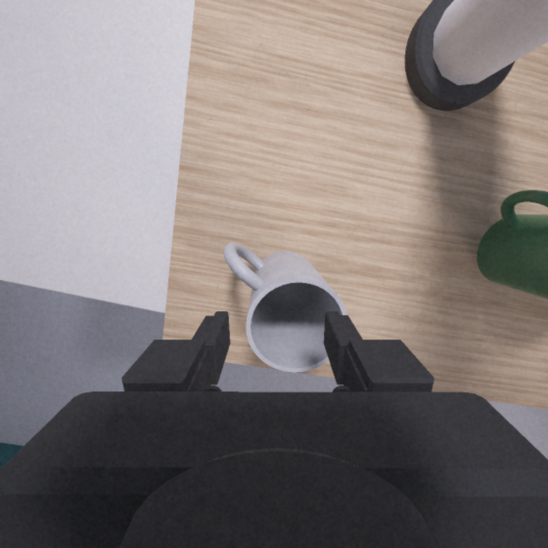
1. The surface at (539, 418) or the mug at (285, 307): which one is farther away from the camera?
the surface at (539, 418)
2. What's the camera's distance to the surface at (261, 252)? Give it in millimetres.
~268 millimetres
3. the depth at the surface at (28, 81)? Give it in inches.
~8.9 inches
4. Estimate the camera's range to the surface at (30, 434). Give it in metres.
~1.136 metres
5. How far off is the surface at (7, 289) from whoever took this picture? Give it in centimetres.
~97.7 centimetres
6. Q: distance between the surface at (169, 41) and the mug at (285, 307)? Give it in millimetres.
~266 millimetres
